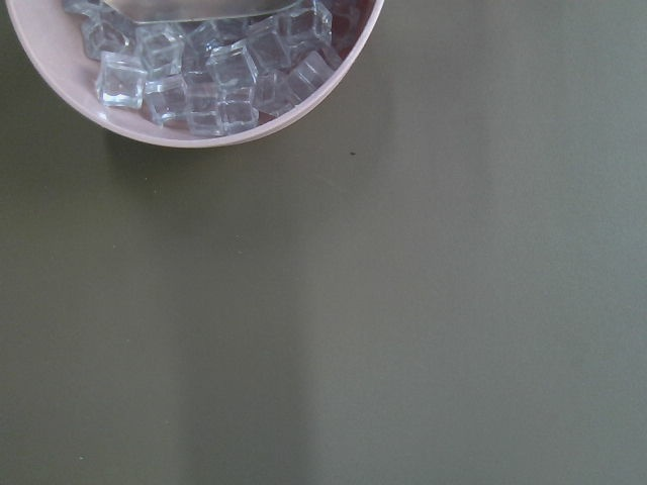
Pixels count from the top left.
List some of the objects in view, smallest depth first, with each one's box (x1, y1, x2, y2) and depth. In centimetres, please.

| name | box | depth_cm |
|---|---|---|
| clear ice cube | [280, 0, 333, 62] | 25.8 |
| pink bowl | [6, 0, 384, 148] | 25.9 |
| clear ice cube | [286, 52, 334, 104] | 26.0 |
| clear ice cube | [247, 16, 291, 74] | 26.5 |
| clear ice cube | [213, 18, 250, 45] | 26.6 |
| clear ice cube | [185, 20, 224, 57] | 26.7 |
| clear ice cube | [95, 52, 147, 109] | 26.9 |
| clear ice cube | [135, 23, 184, 80] | 27.0 |
| clear ice cube | [206, 40, 258, 89] | 27.1 |
| clear ice cube | [253, 71, 294, 117] | 27.1 |
| clear ice cube | [181, 44, 213, 85] | 27.6 |
| clear ice cube | [82, 16, 132, 60] | 27.8 |
| clear ice cube | [219, 88, 259, 134] | 27.9 |
| clear ice cube | [145, 75, 187, 125] | 28.1 |
| clear ice cube | [187, 83, 224, 137] | 28.3 |

